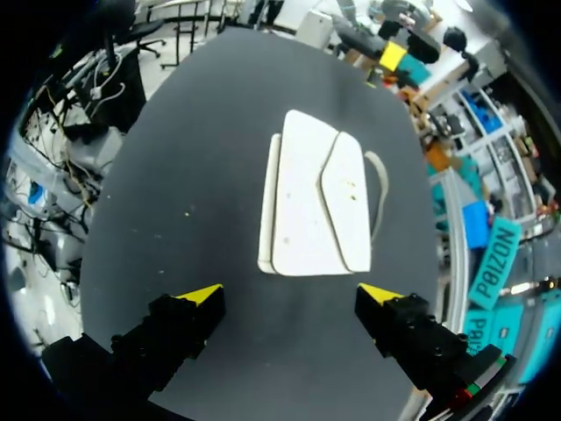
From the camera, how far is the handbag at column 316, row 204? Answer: 19 cm
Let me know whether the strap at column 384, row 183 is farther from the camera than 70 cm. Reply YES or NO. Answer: NO
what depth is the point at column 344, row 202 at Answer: 21 cm
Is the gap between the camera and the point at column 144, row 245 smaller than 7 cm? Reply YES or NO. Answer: NO
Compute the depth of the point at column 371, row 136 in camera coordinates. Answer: 36 cm
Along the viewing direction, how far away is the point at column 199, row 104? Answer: 23 cm
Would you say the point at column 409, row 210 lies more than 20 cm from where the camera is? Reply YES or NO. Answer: YES
